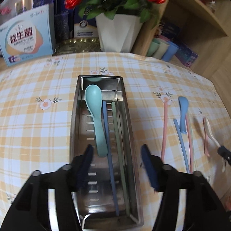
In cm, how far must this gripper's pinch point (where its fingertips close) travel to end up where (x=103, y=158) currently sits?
6.7

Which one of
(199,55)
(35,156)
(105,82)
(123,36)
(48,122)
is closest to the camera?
(35,156)

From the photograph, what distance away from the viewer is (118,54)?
34.9 cm

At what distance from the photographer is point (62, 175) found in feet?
0.21

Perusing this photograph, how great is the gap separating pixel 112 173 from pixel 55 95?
20.9cm

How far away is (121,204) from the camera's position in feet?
0.47

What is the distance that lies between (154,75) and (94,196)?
1.225 feet

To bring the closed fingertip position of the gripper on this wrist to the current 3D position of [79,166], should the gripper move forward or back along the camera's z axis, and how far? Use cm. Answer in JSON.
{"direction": "back", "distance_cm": 5.2}

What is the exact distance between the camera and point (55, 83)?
0.24m

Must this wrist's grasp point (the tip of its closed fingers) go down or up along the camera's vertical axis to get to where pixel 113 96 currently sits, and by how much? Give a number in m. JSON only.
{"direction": "up", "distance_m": 0.081}

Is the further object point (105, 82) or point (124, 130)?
point (105, 82)

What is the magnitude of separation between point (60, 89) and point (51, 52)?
26.8 cm

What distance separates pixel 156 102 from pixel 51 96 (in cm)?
26.4

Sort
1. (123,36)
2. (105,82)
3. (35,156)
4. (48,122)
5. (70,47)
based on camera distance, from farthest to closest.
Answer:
1. (70,47)
2. (123,36)
3. (105,82)
4. (48,122)
5. (35,156)

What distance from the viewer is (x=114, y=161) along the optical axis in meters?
0.18

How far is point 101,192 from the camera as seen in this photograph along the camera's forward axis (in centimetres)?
14.9

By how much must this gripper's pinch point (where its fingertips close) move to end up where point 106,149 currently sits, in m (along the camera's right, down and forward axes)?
(-0.016, 0.020, 0.051)

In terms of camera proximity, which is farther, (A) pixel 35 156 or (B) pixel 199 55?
(B) pixel 199 55

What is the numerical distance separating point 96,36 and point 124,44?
27.3 cm

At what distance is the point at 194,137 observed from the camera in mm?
241

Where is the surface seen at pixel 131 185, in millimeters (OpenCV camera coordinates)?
(25, 108, 143)

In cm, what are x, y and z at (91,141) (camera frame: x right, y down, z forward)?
(-4.3, 4.8, 19.2)

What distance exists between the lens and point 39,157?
6.10 inches

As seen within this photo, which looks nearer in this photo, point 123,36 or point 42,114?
point 42,114

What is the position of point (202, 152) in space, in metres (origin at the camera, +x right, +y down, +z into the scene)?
(0.242, 0.102, 0.222)

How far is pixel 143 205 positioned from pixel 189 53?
0.73m

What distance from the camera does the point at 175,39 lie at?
527 mm
